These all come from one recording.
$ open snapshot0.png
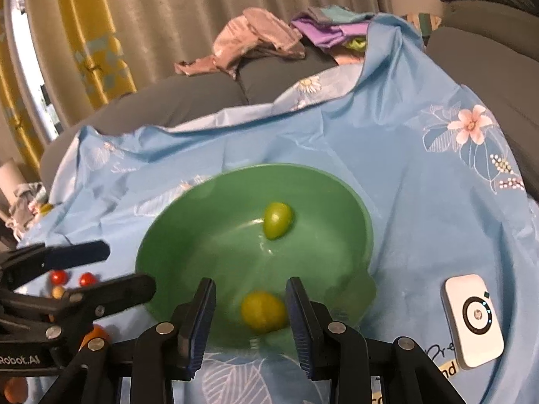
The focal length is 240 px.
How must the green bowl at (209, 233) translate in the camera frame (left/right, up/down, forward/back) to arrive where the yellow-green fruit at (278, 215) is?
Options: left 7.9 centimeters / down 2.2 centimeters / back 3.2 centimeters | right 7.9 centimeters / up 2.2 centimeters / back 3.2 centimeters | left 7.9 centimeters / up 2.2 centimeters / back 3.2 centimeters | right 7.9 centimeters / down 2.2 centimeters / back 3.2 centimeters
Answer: right 7.9 centimeters / up 2.2 centimeters / back 3.2 centimeters
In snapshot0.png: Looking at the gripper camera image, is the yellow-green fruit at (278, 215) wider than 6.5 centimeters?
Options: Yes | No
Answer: No
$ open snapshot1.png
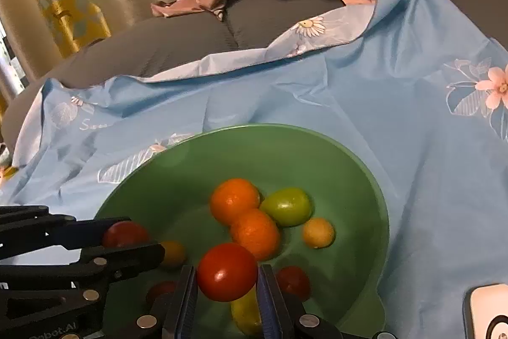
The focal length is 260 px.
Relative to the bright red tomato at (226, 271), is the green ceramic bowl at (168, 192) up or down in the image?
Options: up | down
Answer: up
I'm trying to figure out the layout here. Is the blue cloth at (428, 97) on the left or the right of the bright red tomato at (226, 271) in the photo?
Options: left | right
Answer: right
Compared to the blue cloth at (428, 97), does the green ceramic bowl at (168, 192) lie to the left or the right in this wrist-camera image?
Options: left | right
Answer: left
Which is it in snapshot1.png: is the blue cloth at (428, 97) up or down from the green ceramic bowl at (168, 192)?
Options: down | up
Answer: up
